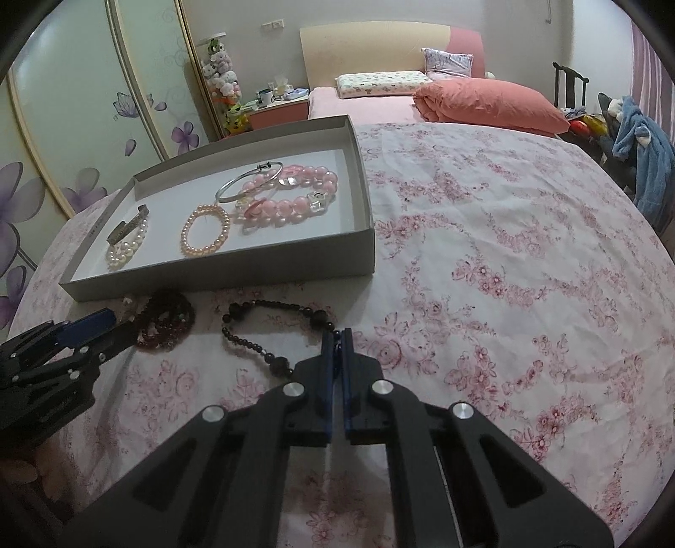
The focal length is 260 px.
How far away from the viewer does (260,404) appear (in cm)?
7.0

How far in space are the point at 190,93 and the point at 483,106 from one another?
6.476 ft

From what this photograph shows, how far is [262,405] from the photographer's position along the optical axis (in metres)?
0.069

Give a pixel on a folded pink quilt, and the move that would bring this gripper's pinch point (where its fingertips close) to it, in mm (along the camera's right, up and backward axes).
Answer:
(490, 106), offset (629, 731, -626)

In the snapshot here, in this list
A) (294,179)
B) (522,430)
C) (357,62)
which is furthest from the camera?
(357,62)

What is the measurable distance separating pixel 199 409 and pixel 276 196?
178 mm

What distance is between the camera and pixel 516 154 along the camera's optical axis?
0.787ft

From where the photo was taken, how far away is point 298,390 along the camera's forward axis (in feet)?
0.251

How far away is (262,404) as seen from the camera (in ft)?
0.228

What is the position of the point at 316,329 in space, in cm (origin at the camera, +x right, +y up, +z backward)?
(-1.1, -2.9, -13.7)

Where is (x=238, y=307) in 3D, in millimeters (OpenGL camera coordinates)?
(-59, -20, -148)

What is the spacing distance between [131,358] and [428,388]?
0.192m

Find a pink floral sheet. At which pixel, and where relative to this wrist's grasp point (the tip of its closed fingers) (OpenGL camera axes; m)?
(506, 253), offset (0.116, 0.051, -0.021)

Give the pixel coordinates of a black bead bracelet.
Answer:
(262,333)

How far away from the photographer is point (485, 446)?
0.053m

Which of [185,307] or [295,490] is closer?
[295,490]

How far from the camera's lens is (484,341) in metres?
0.117

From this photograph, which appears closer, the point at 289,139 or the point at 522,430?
the point at 522,430

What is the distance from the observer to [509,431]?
0.085 m

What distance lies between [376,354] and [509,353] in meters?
0.073
